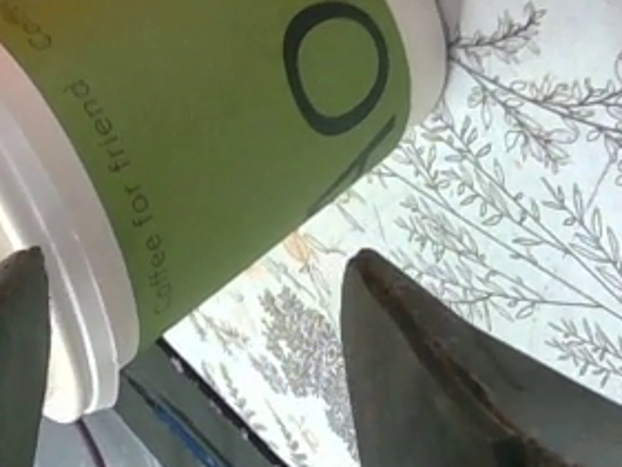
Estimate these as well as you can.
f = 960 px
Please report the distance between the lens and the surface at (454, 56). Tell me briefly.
Roughly 0.221 meters from the viewpoint.

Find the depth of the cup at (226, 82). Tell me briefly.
0.175 meters from the camera.

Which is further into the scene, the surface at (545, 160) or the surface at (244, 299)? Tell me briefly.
The surface at (244, 299) sits farther back.

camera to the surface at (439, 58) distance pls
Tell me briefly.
The depth is 0.220 meters.

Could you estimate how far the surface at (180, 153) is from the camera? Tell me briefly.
About 0.167 meters from the camera.

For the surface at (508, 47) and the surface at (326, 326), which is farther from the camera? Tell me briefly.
Looks like the surface at (326, 326).

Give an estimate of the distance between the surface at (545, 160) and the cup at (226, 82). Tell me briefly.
About 0.079 meters apart.

